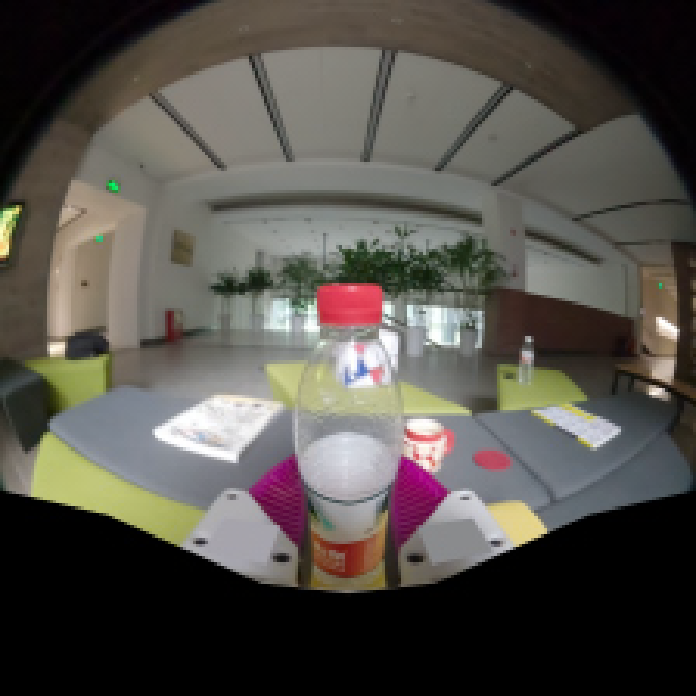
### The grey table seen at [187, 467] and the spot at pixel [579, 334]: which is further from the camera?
spot at pixel [579, 334]

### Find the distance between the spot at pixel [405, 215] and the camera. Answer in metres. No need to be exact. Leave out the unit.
5.6

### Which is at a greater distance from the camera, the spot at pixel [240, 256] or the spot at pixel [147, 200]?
spot at pixel [240, 256]

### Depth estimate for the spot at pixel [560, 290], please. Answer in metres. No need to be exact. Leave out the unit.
7.1

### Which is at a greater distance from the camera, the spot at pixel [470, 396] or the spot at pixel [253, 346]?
spot at pixel [253, 346]

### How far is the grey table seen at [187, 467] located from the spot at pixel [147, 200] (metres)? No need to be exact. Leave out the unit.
5.1

